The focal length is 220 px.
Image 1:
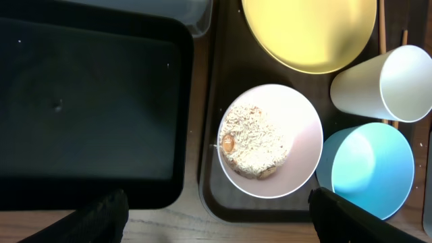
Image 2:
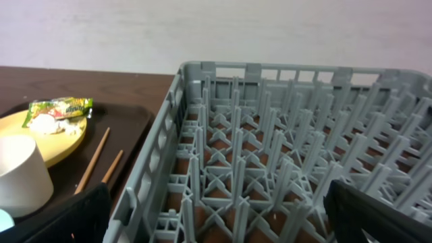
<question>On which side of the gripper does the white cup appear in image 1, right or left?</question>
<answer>right</answer>
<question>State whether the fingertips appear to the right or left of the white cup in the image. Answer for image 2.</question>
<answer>right</answer>
